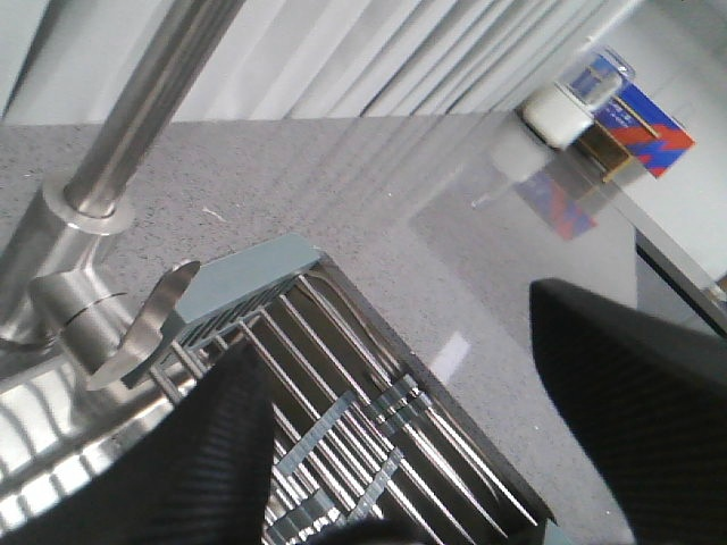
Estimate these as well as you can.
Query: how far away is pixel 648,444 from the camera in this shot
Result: 8.7 centimeters.
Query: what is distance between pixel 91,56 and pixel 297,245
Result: 21.7 centimeters.
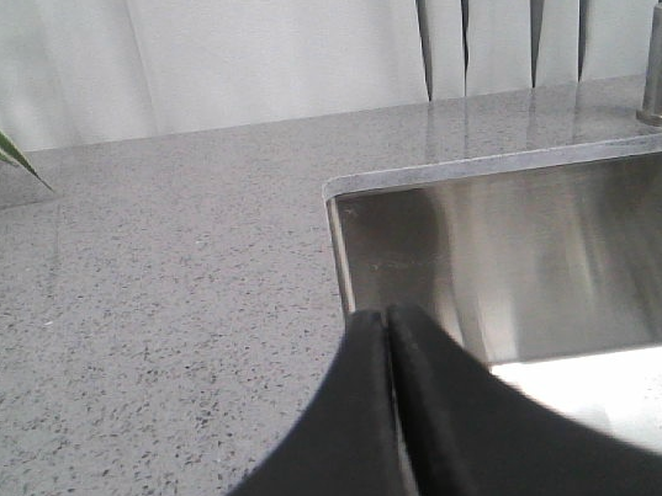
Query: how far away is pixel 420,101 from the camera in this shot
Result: 57.1 centimeters.
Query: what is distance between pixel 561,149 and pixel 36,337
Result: 37.9 centimeters.
